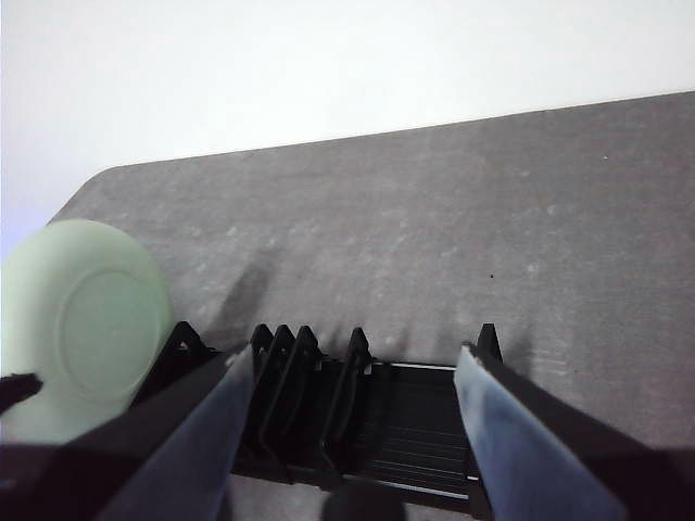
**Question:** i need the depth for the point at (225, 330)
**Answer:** about 57.2 centimetres

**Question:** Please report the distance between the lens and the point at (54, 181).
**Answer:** about 106.6 centimetres

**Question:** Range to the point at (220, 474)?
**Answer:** about 10.6 centimetres

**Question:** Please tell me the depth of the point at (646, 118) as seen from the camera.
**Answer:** about 58.6 centimetres

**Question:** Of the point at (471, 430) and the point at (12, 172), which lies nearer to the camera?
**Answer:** the point at (471, 430)

